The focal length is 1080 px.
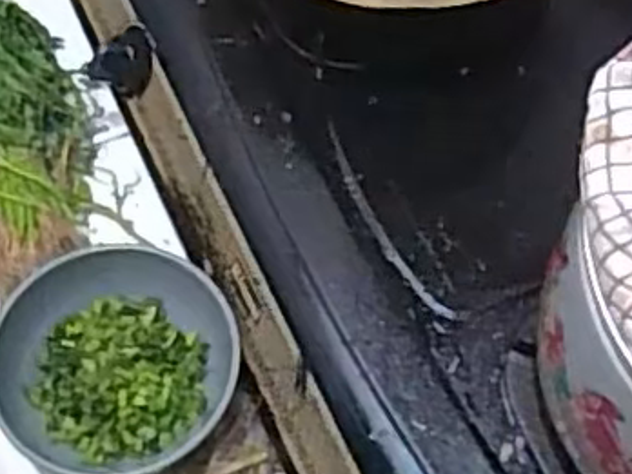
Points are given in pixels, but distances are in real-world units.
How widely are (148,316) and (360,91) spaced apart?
21.1 cm

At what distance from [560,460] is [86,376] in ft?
1.006

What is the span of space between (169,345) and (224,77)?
0.189 metres

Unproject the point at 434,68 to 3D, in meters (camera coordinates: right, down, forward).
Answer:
(0.082, -0.116, 0.739)

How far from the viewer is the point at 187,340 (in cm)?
73.2

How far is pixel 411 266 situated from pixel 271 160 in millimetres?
118

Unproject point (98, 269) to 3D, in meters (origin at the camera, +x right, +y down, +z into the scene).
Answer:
(-0.149, 0.022, 0.736)

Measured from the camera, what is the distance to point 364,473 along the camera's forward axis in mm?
630

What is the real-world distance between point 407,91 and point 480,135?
6.0 centimetres

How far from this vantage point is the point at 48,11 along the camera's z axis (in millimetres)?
908

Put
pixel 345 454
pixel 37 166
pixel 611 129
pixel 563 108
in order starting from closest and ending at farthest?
pixel 611 129, pixel 345 454, pixel 563 108, pixel 37 166

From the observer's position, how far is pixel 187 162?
0.744 metres

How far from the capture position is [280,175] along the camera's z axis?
700mm

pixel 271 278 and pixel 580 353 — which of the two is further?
pixel 271 278

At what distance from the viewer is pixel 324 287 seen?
659 mm

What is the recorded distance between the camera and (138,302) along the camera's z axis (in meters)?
0.740

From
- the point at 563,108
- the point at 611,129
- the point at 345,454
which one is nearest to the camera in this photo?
the point at 611,129

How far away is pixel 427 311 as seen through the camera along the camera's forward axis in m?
0.655

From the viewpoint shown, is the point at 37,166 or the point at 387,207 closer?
the point at 387,207

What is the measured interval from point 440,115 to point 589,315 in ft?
0.888

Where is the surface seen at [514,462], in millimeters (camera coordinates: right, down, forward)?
(113, 128, 615)

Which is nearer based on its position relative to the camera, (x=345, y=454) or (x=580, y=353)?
(x=580, y=353)

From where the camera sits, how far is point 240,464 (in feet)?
2.324
